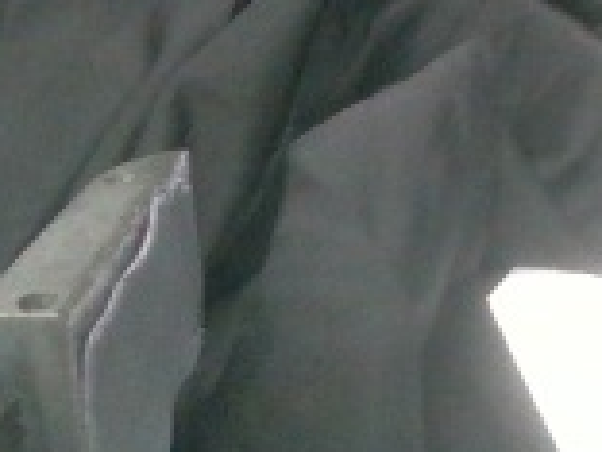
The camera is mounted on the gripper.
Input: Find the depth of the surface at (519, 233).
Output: 0.15 m.
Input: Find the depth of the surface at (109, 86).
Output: 0.15 m.
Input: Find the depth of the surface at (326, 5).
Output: 0.16 m.
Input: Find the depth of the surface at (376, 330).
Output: 0.12 m.
